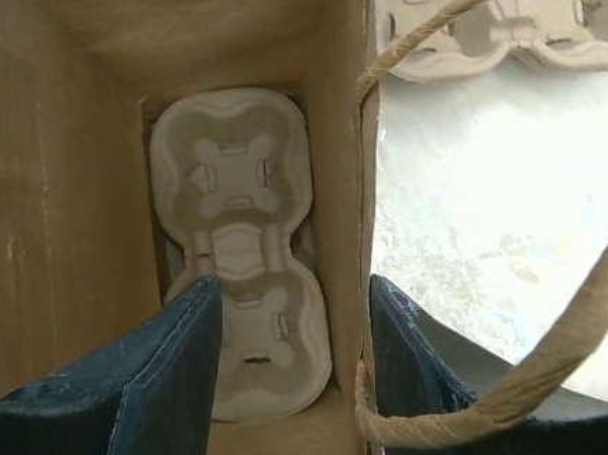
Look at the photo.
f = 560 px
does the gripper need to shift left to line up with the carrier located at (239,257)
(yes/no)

yes

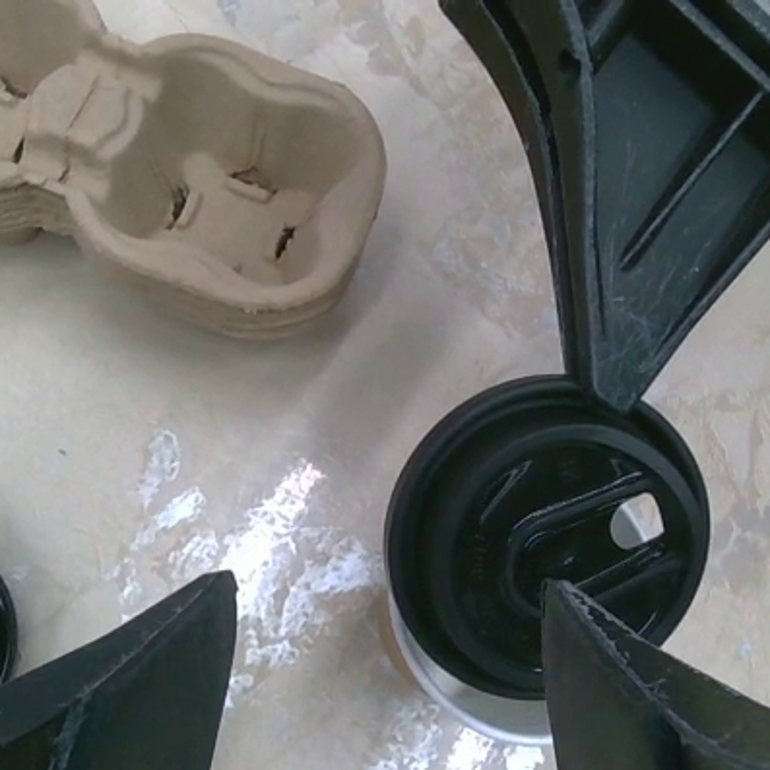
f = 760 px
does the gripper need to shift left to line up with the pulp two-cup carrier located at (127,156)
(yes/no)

yes

